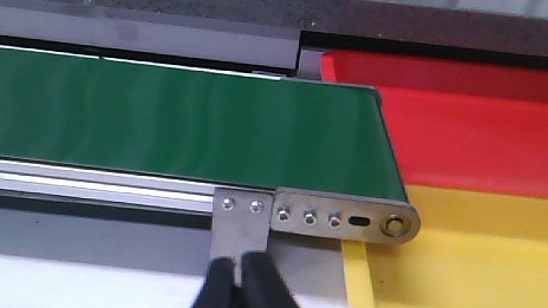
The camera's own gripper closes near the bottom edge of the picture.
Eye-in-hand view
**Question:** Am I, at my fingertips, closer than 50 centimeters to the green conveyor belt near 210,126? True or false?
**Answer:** true

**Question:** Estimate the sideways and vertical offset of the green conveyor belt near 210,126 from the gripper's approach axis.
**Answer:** 2.1 centimeters to the left, 5.2 centimeters down

